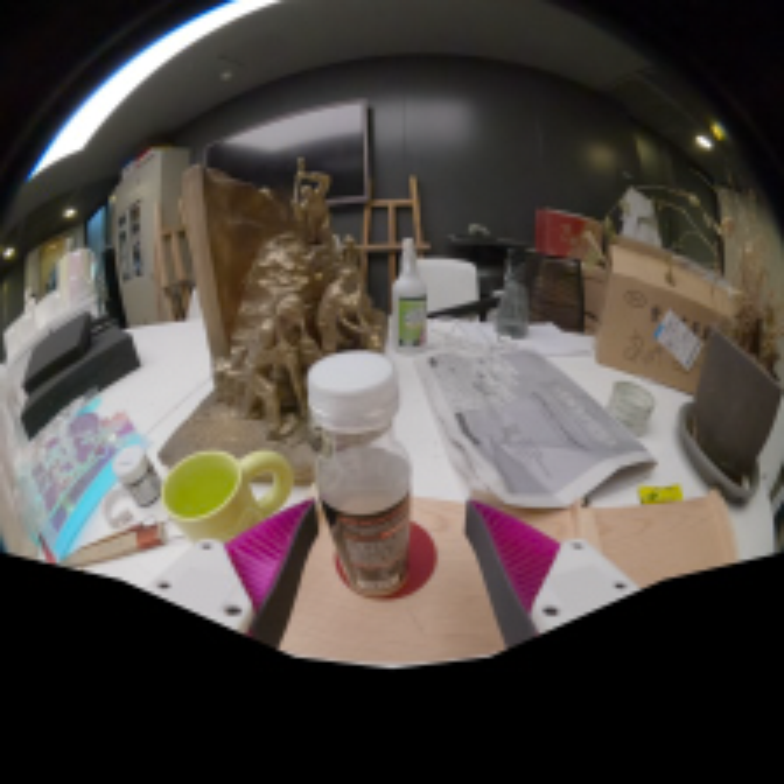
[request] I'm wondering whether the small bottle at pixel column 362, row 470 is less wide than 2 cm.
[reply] Nope
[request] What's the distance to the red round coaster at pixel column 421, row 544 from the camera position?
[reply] 25.4 cm
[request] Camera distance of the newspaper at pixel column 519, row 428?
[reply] 38.5 cm
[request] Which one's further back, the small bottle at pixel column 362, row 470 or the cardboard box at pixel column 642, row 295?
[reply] The cardboard box
